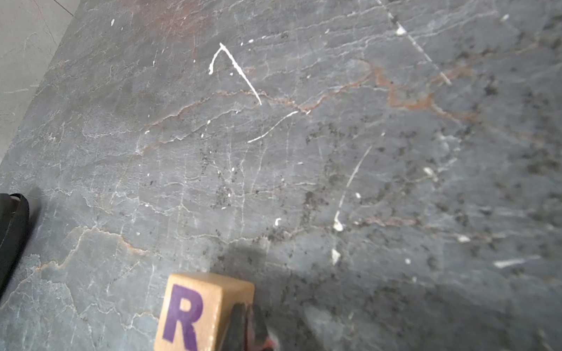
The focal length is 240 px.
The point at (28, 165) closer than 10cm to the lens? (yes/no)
No.
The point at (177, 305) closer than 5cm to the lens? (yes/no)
No.
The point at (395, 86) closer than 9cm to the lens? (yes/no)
No.
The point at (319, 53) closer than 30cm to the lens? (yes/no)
Yes.
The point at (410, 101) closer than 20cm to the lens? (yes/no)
Yes.
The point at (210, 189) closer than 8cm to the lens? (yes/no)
No.
